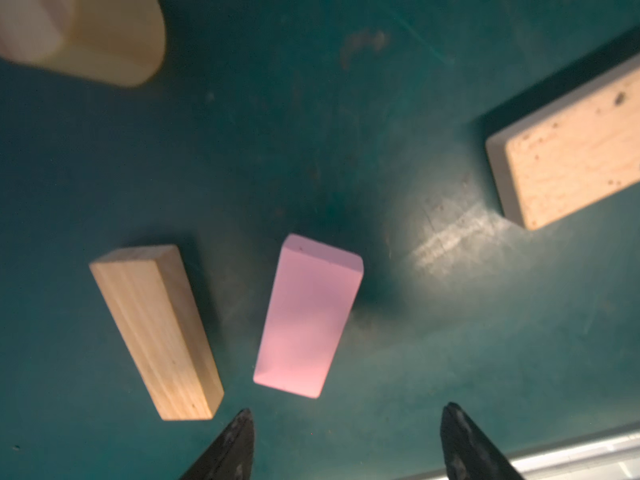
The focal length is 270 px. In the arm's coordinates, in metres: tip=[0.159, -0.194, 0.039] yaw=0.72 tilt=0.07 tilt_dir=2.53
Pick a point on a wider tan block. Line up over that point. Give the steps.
Wider tan block: at (616, 125)
Spot straight below the gripper: (345, 347)
Error right in the image ≈ 0.076 m
Error up in the image ≈ 0.087 m
Image right, in the arm's axes = (cos(yaw), sin(yaw)) = (cos(0.72), sin(0.72)) = (0.752, 0.659)
Image up, in the arm's axes = (-sin(yaw), cos(yaw)) = (-0.659, 0.752)
Move = error right * image right + error up * image up = 0.076 * (0.752, 0.659) + 0.087 * (-0.659, 0.752) = (0.000, 0.116) m
New position = tip + move = (0.159, -0.194) + (0.000, 0.116) = (0.159, -0.078) m
Length of the move = sqrt(0.000^2 + 0.116^2) = 0.116 m
Lined up already (within 0.02 m)? 0.116 >= 0.02, so no
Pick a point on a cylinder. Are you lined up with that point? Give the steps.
Cylinder: at (72, 37)
Spot straight below the gripper: (345, 347)
Error right in the image ≈ -0.057 m
Error up in the image ≈ 0.103 m
Image right, in the arm's axes = (cos(yaw), sin(yaw)) = (cos(0.72), sin(0.72)) = (0.752, 0.659)
Image up, in the arm's axes = (-sin(yaw), cos(yaw)) = (-0.659, 0.752)
Move = error right * image right + error up * image up = -0.057 * (0.752, 0.659) + 0.103 * (-0.659, 0.752) = (-0.111, 0.040) m
New position = tip + move = (0.159, -0.194) + (-0.111, 0.040) = (0.048, -0.154) m
Length of the move = sqrt((-0.111)^2 + 0.040^2) = 0.118 m
Lined up (within 0.02 m)? 0.118 >= 0.02, so no
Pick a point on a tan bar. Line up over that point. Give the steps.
Tan bar: at (156, 333)
Spot straight below the gripper: (345, 347)
Error right in the image ≈ -0.074 m
Error up in the image ≈ 0.019 m
Image right, in the arm's axes = (cos(yaw), sin(yaw)) = (cos(0.72), sin(0.72)) = (0.752, 0.659)
Image up, in the arm's axes = (-sin(yaw), cos(yaw)) = (-0.659, 0.752)
Move = error right * image right + error up * image up = -0.074 * (0.752, 0.659) + 0.019 * (-0.659, 0.752) = (-0.068, -0.034) m
New position = tip + move = (0.159, -0.194) + (-0.068, -0.034) = (0.091, -0.228) m
Length of the move = sqrt((-0.068)^2 + (-0.034)^2) = 0.076 m
Lined up already (within 0.02 m)? 0.076 >= 0.02, so no
